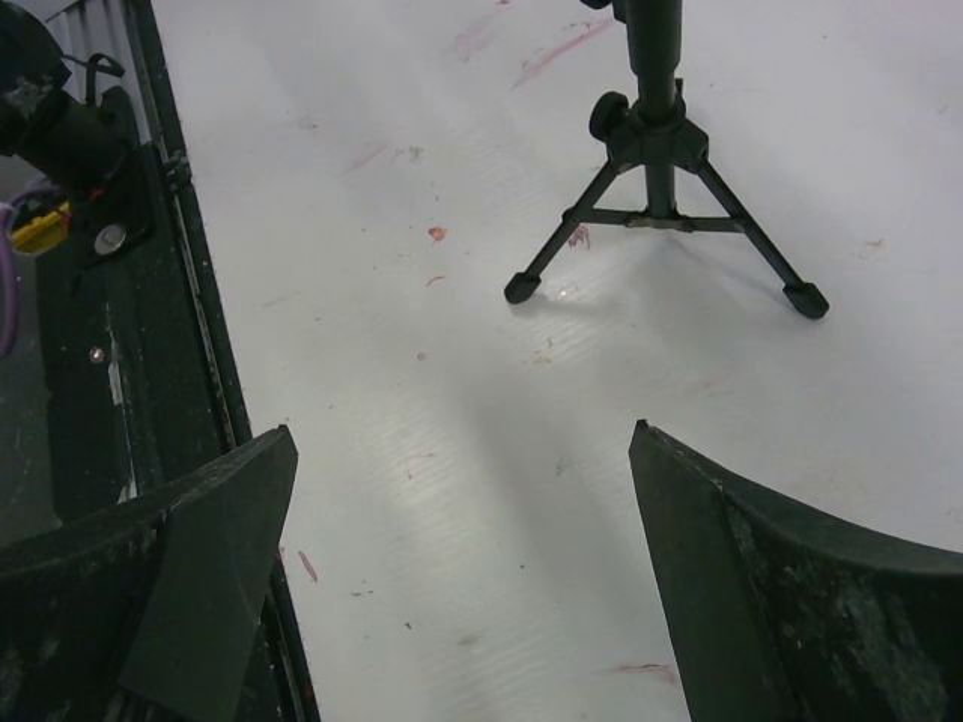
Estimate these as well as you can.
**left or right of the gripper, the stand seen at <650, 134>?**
right

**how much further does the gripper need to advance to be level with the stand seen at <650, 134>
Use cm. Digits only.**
13.5

